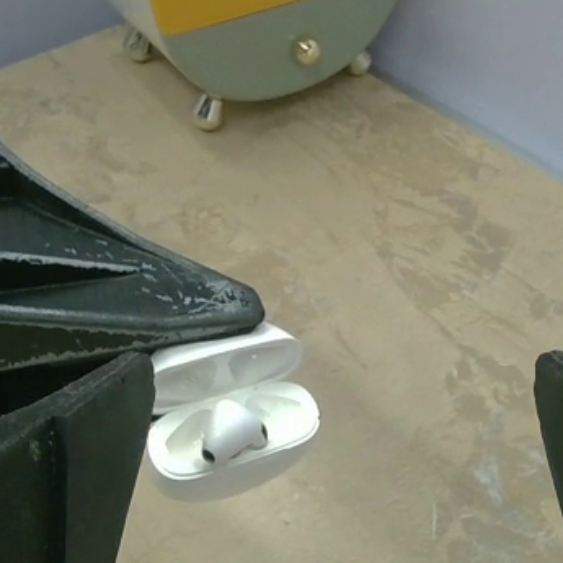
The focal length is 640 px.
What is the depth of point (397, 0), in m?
0.571
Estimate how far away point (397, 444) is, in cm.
35.2
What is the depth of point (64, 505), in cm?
10.4
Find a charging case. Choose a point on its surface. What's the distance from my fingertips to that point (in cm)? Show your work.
Where the fingertips would meet: at (343, 365), depth: about 15.0 cm
Charging case: at (234, 426), depth: about 16.9 cm
Forward = object depth - fingertip depth = 16.9 - 15.0 = 1.9 cm
Right of the fingertips: about -2.9 cm
Down from the fingertips: about 1.8 cm
Distance = sqrt(forward^2 + right^2 + down^2) = sqrt(1.9^2 + (-2.9)^2 + 1.8^2) = 3.9 cm
